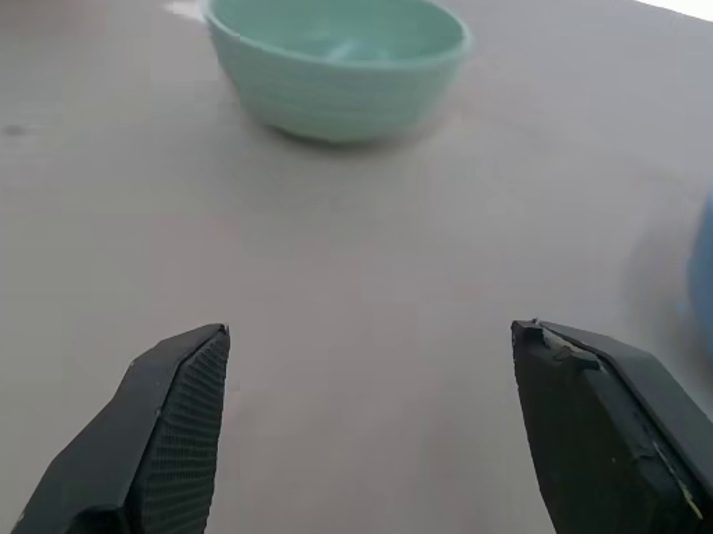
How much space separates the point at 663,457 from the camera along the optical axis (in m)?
0.06

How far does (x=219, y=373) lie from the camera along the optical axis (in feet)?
0.31

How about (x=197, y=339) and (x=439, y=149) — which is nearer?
(x=197, y=339)

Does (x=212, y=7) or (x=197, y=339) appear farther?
(x=212, y=7)

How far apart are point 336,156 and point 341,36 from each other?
0.08m

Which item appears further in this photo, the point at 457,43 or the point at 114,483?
the point at 457,43

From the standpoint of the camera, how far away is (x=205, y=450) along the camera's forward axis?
0.08 metres

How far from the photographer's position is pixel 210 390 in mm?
87

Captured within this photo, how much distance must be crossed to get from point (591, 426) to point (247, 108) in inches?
9.32

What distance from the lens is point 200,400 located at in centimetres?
8.1

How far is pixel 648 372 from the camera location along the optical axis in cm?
7.4

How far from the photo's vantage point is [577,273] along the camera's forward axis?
0.784ft

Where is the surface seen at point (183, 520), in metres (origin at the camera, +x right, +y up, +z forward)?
(-0.023, -0.033, 0.069)

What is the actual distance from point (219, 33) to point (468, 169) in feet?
0.46

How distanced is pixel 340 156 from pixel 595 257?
0.13 metres

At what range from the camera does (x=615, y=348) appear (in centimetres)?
8.0

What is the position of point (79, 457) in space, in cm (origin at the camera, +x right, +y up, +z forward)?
(-3.2, -2.2, 6.0)

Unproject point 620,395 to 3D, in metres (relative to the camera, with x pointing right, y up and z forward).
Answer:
(0.034, -0.016, 0.071)

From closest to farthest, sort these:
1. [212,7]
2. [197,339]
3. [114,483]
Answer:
[114,483] → [197,339] → [212,7]

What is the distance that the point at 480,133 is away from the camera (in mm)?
320

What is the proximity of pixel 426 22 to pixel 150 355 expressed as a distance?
0.28m

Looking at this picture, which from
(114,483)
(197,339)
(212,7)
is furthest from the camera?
(212,7)

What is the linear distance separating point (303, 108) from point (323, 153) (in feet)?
0.12
